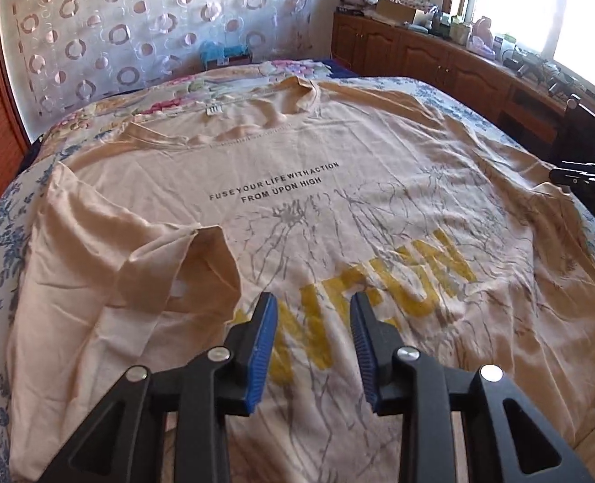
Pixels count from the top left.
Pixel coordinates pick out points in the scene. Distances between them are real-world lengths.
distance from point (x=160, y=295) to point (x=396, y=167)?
202 mm.
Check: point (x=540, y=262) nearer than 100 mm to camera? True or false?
False.
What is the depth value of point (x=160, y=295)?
131 mm.
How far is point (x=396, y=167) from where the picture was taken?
224 mm.
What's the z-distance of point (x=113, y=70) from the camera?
1297 mm.
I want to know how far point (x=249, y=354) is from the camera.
78 mm.
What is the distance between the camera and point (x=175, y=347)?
125 mm.
